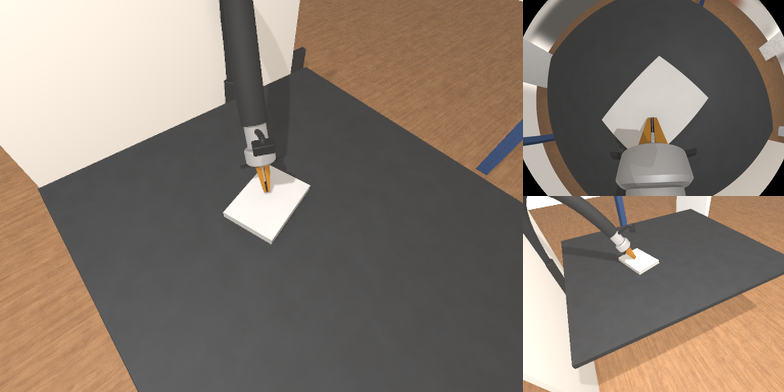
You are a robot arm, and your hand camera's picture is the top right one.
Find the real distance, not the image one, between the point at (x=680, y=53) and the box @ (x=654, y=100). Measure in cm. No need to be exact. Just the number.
14
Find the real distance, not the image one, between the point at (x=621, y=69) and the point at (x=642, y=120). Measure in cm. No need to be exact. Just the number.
14
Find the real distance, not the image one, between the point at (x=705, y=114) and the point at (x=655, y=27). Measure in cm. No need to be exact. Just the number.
29
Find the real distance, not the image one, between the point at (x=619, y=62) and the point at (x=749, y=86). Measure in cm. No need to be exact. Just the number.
42
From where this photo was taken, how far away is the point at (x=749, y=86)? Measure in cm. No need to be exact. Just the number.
17
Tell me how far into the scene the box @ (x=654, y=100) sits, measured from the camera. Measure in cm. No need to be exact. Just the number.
18
